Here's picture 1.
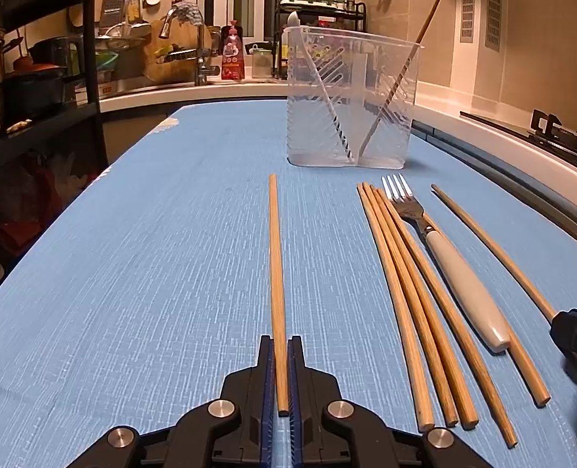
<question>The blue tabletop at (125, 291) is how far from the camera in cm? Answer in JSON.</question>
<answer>{"value_cm": 15.5}</answer>
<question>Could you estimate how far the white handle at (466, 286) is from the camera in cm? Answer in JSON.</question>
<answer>{"value_cm": 15.5}</answer>
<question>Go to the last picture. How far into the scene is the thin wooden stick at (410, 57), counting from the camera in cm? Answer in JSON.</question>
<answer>{"value_cm": 30.0}</answer>
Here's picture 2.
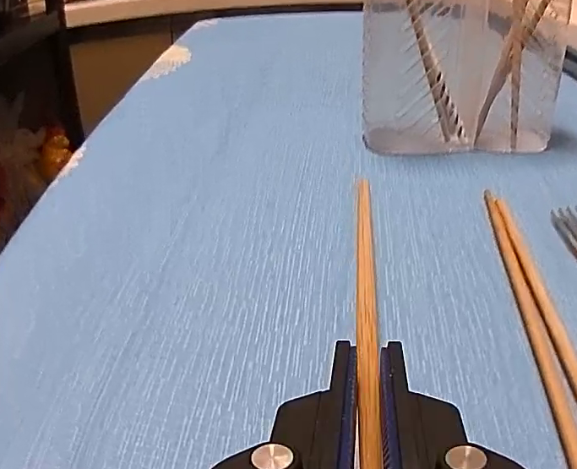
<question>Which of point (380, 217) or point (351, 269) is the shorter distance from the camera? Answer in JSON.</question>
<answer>{"value": "point (351, 269)"}</answer>
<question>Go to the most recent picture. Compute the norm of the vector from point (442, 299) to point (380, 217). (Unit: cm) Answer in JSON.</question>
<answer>{"value_cm": 7.4}</answer>
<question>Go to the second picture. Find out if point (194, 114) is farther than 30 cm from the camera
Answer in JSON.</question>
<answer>{"value": true}</answer>
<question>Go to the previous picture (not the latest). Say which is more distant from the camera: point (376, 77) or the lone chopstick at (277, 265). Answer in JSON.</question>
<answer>{"value": "point (376, 77)"}</answer>
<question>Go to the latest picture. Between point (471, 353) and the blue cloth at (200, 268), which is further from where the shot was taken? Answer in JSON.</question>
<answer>{"value": "blue cloth at (200, 268)"}</answer>
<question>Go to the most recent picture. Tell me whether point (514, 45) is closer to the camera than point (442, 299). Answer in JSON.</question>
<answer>{"value": false}</answer>
